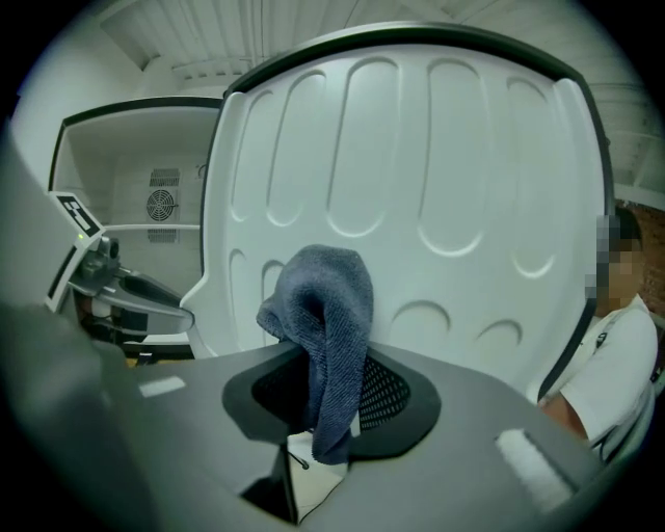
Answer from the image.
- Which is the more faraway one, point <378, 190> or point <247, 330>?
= point <247, 330>
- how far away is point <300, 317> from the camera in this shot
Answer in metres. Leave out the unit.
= 0.083
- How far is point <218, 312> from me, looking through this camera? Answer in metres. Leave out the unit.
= 0.172
